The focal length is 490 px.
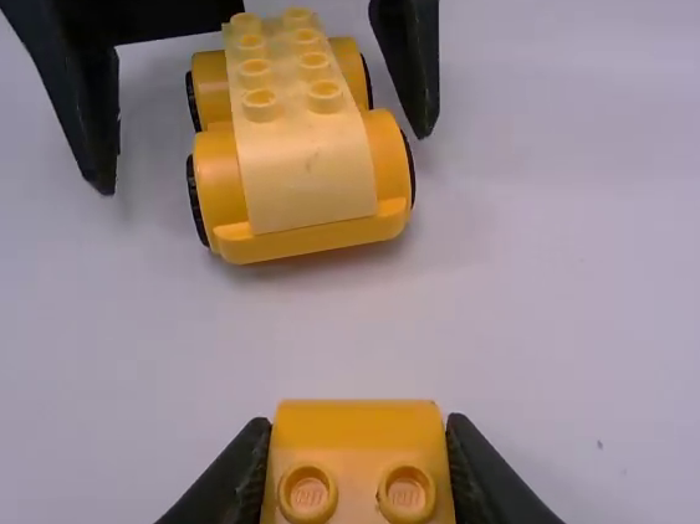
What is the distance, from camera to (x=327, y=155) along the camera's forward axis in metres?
0.122

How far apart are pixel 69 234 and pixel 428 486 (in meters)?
0.136

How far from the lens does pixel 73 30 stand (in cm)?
14.1

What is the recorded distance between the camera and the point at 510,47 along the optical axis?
0.236m

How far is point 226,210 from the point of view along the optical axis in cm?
12.5

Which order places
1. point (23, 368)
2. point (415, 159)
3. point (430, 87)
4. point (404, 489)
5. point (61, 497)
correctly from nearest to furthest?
point (404, 489)
point (61, 497)
point (23, 368)
point (430, 87)
point (415, 159)

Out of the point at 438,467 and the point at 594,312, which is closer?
the point at 438,467

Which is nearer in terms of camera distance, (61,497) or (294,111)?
(61,497)

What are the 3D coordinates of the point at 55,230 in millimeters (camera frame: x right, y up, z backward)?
(-95, 10, -158)

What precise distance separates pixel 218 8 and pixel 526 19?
0.540ft

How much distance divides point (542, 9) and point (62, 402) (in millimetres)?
287

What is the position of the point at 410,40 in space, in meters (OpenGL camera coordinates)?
(0.019, 0.067, -0.148)

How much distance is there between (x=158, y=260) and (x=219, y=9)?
0.336 feet

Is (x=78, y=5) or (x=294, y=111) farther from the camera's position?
(x=78, y=5)

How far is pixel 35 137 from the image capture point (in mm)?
192

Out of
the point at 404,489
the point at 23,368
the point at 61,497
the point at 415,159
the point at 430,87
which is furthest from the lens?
the point at 415,159

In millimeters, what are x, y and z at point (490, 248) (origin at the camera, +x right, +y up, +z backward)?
(43, 4, -149)

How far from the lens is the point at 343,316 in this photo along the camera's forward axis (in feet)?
0.439

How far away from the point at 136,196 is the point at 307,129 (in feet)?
0.252

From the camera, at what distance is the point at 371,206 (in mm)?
128

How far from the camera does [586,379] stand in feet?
0.394

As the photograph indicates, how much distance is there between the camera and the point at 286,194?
0.399 ft

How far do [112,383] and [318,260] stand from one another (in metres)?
0.064
